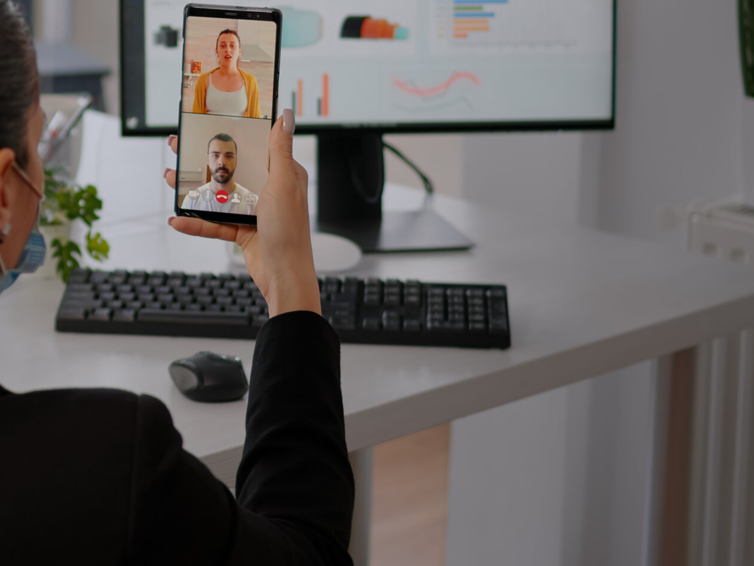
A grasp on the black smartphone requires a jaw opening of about 0.08 metres.
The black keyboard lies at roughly 2.13 metres from the camera.
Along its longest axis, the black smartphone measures 0.18 metres.
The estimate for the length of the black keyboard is 0.43 metres.
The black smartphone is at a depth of 1.85 metres.
